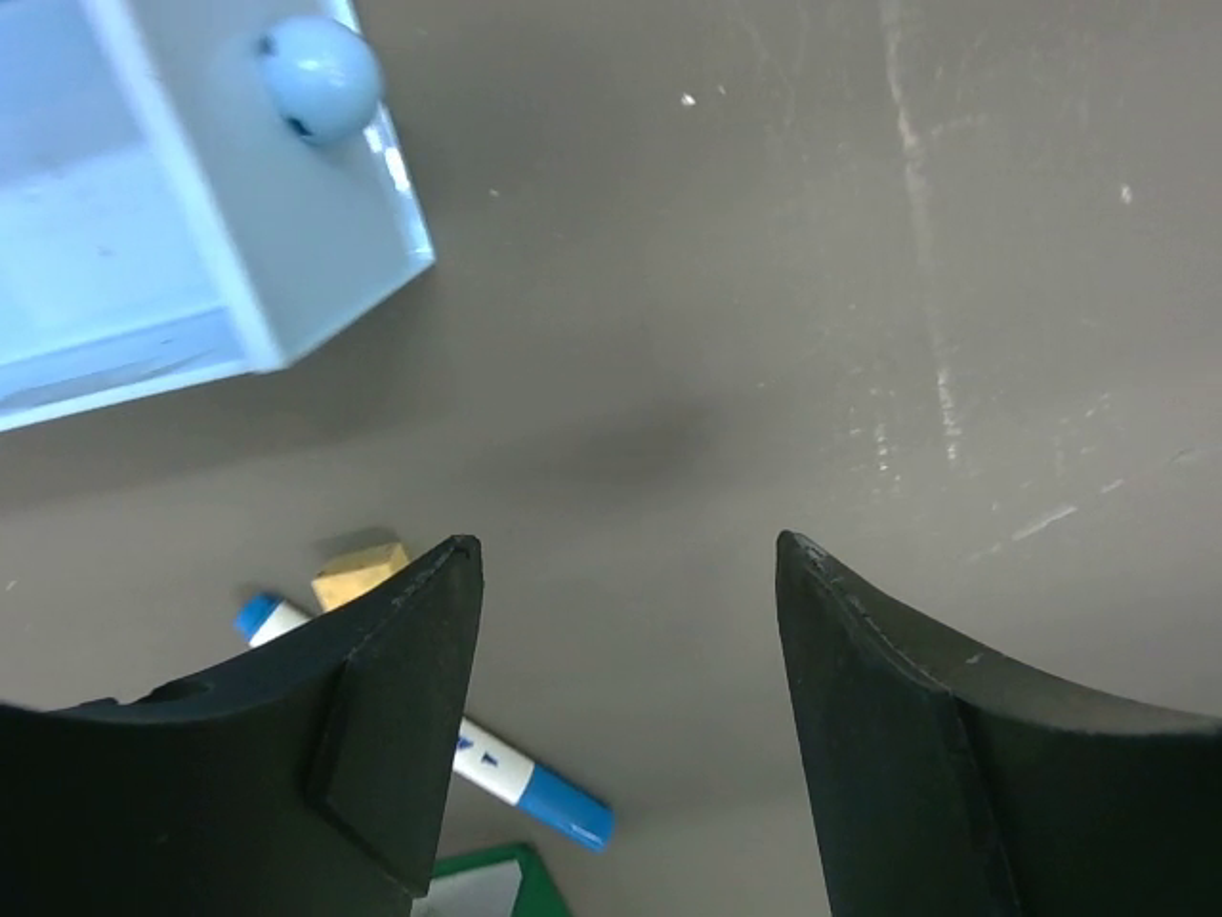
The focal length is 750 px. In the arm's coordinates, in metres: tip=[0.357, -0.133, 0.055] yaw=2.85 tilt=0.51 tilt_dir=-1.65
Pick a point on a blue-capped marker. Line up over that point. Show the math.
Blue-capped marker: pixel (493, 765)
Where the gripper would land: (645, 480)
Gap right in the image ≈ -0.041 m
Gap up in the image ≈ -0.084 m
Image right, in the arm's axes = (cos(yaw), sin(yaw)) = (cos(2.85), sin(2.85)) = (-0.958, 0.287)
Image up, in the arm's axes = (-sin(yaw), cos(yaw)) = (-0.287, -0.958)
Move = gap right * image right + gap up * image up = -0.041 * (-0.958, 0.287) + (-0.084) * (-0.287, -0.958) = (0.063, 0.069) m
Target = tip + move = (0.357, -0.133) + (0.063, 0.069) = (0.420, -0.064) m
Length of the move = sqrt(0.063^2 + 0.069^2) = 0.093 m
Lined up before the move (within 0.02 m)? 0.093 >= 0.02, so no
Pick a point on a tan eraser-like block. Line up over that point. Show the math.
Tan eraser-like block: pixel (358, 572)
Where the gripper would land: (645, 480)
Gap right in the image ≈ -0.072 m
Gap up in the image ≈ -0.022 m
Image right, in the arm's axes = (cos(yaw), sin(yaw)) = (cos(2.85), sin(2.85)) = (-0.958, 0.287)
Image up, in the arm's axes = (-sin(yaw), cos(yaw)) = (-0.287, -0.958)
Move = gap right * image right + gap up * image up = -0.072 * (-0.958, 0.287) + (-0.022) * (-0.287, -0.958) = (0.075, 0.000) m
Target = tip + move = (0.357, -0.133) + (0.075, 0.000) = (0.432, -0.133) m
Length of the move = sqrt(0.075^2 + 0.000^2) = 0.075 m
Lined up before the move (within 0.02 m)? 0.075 >= 0.02, so no
